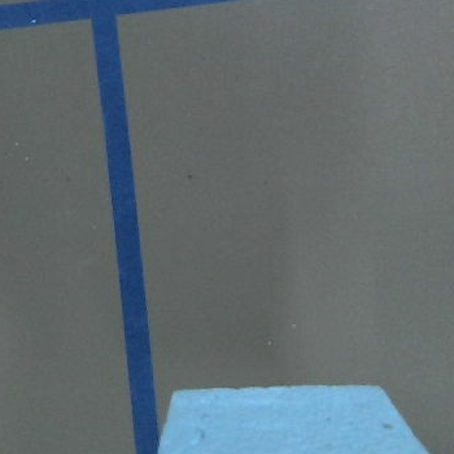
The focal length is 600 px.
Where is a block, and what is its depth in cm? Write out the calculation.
Position in the image: (278, 442)
Endpoints: (160, 442), (419, 442)
Size in the image = 419 - 160 = 259 px
Physical size ~ 4.7 cm
Distance = focal length * physical size / size in the image = 600 * 4.7 / 259 = 10.9 cm
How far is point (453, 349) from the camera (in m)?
0.23
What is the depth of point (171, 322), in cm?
24.1
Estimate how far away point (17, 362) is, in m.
0.24
